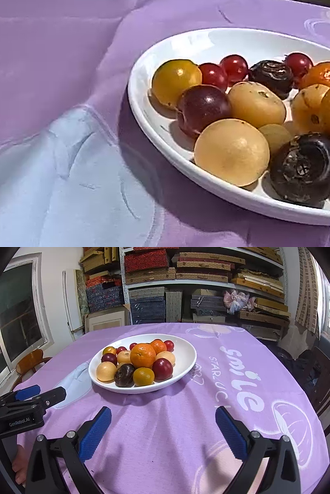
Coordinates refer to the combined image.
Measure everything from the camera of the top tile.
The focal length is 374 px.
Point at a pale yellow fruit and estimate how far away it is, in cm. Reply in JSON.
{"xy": [231, 152], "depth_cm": 21.6}
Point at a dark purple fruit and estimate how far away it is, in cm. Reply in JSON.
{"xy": [304, 167], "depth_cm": 22.2}
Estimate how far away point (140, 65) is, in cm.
29.4
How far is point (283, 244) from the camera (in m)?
0.21
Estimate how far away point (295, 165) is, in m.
0.22
